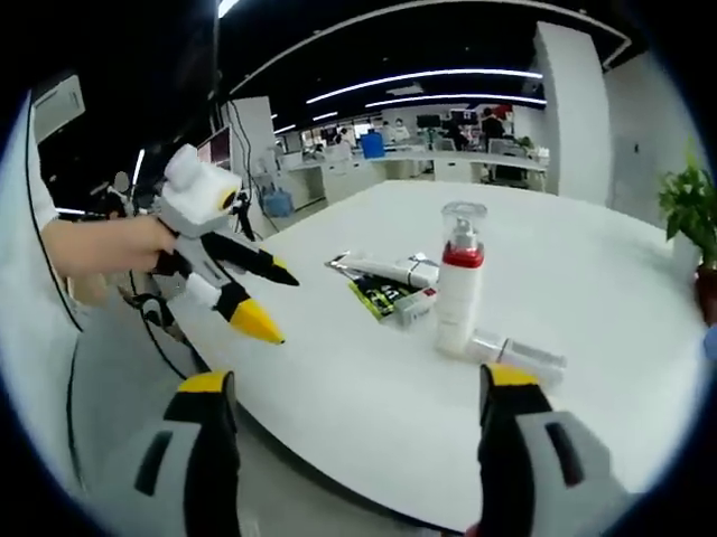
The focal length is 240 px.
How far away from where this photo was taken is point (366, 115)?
4888 mm

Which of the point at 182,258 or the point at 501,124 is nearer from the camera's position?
the point at 182,258

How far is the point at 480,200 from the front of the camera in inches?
29.08

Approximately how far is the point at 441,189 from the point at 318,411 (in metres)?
0.944

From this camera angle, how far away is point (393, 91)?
14.096 feet

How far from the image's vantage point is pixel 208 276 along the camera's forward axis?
0.178 m

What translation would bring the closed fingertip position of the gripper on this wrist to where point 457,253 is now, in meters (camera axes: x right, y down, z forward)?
(0.076, -0.068, 0.064)

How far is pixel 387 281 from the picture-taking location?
1.282 feet

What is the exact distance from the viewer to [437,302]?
9.06 inches

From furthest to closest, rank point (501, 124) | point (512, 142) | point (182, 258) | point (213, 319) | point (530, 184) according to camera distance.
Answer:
point (501, 124), point (512, 142), point (530, 184), point (213, 319), point (182, 258)

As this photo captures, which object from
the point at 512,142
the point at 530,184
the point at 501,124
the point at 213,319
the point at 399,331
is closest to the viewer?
the point at 399,331

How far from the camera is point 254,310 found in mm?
190

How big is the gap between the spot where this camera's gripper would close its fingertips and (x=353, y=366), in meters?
0.142

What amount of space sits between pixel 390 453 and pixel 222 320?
0.344m

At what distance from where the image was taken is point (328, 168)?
2.890 m

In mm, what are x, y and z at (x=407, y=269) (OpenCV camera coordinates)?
(78, 3, 363)

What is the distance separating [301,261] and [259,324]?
33.6 centimetres

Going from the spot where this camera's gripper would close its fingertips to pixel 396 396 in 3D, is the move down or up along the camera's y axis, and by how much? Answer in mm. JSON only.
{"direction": "down", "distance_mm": 77}

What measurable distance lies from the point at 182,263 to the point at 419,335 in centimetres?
27.7

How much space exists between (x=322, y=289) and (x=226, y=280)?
0.224 metres

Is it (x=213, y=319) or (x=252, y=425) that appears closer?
(x=252, y=425)

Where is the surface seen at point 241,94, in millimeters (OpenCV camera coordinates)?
(-2373, -3557, 3416)

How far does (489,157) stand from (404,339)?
282.2 centimetres

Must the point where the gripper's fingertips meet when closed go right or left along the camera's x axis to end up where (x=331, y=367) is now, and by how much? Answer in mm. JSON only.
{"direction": "left", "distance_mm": 42}

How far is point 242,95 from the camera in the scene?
347.8 centimetres

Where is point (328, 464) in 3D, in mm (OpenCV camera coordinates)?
(-25, 177, 154)

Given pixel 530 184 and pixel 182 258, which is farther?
pixel 530 184
